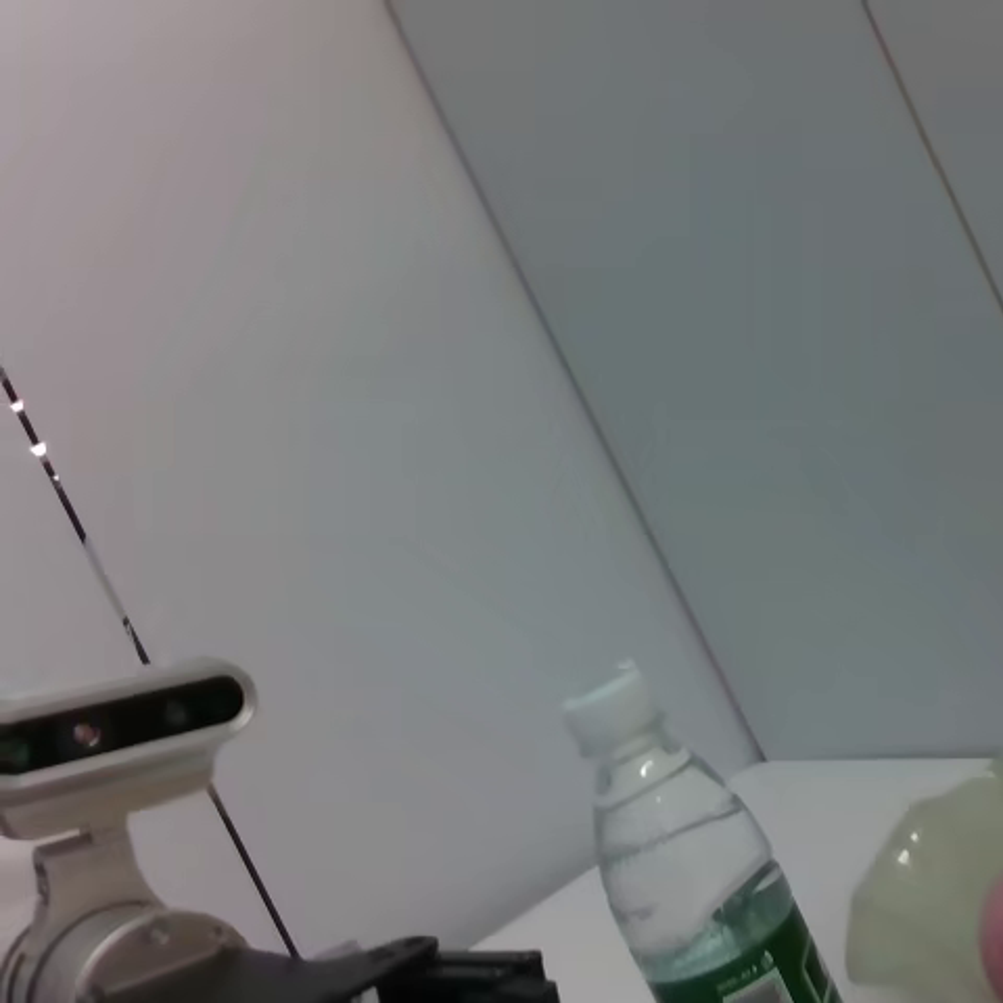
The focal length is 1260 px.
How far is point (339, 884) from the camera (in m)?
0.848
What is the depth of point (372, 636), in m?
0.872
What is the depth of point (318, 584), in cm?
86.4
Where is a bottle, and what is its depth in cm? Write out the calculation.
Location: (707, 918)
Opposite edges: (606, 892), (755, 821)
Span in pixels = sqrt((755 - 606)^2 + (892 - 821)^2) = 165 px
Physical span ≈ 5.7 cm
Depth = focal length * physical span / span in pixels = 1260 * 5.7 / 165 = 43.5 cm
